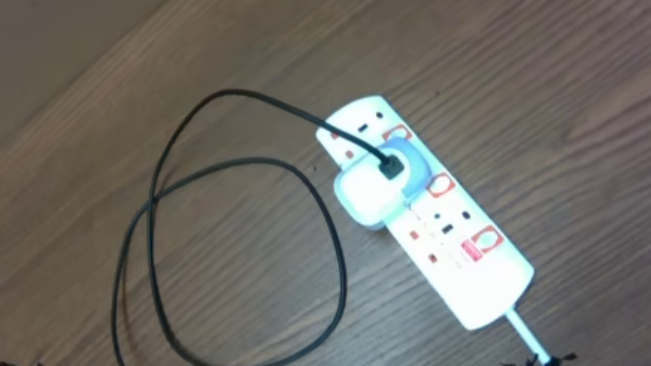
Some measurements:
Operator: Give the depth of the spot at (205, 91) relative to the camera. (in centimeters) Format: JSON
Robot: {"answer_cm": 49.7}
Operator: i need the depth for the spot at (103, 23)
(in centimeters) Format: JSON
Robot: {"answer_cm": 52.1}
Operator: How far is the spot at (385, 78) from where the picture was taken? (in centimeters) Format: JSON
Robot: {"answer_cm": 45.1}
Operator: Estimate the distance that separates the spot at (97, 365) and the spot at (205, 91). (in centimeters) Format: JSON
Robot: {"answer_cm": 29.4}
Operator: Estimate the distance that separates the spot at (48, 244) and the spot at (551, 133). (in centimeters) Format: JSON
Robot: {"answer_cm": 49.9}
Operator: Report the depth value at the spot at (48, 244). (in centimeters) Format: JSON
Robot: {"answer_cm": 49.8}
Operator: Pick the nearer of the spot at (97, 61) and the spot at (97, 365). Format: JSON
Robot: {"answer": "spot at (97, 365)"}
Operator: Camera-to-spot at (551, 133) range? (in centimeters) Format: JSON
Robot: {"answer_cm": 40.3}
